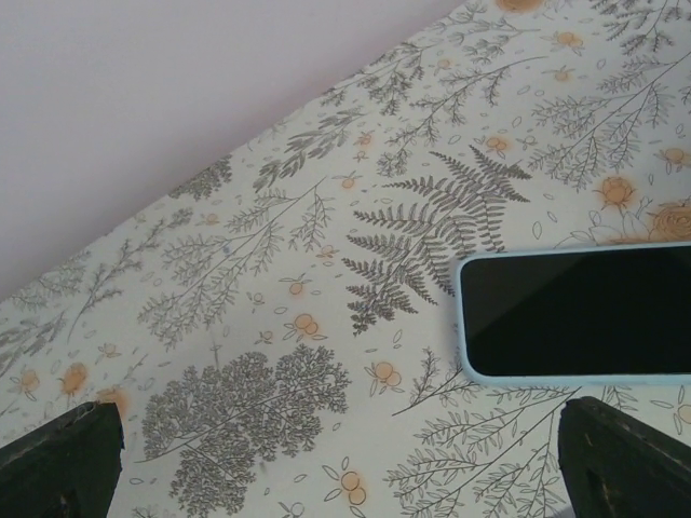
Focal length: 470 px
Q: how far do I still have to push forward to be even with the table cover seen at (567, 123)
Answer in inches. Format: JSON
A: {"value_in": 10.3}
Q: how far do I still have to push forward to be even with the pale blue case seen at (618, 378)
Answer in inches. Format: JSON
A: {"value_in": 4.7}
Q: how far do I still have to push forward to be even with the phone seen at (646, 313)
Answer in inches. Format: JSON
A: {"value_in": 5.4}
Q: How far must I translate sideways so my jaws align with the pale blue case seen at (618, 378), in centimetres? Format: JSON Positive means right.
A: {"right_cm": 14.4}
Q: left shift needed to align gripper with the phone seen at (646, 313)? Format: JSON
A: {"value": false}
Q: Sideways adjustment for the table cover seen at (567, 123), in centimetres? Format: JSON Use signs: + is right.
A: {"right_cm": 16.0}
